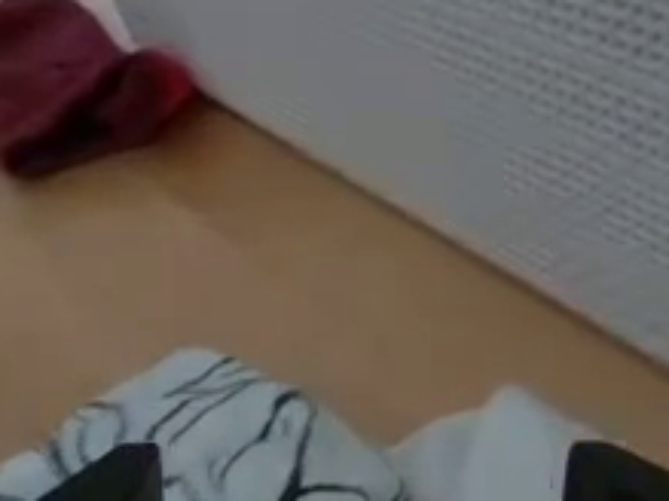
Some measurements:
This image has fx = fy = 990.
What's the distance from my viewpoint to point [4, 453]? Answer in a sentence.
Its depth is about 9.4 inches.
Point [572, 303] vs point [652, 16]: is the first one nearer the camera?
No.
How far away from the viewer does point [206, 206] sit? Answer in a sentence.
The camera is 12.0 inches from point [206, 206].
Can you tell how far point [591, 331] is from the camera? Tell me briefly.
About 9.2 inches.
Give an estimate of the distance between point [227, 200] and point [206, 206]. Tell me briefly.
Approximately 0.3 inches.
Looking at this photo, what's the depth of point [25, 56]? Tell me briefly.
14.8 inches, roughly.
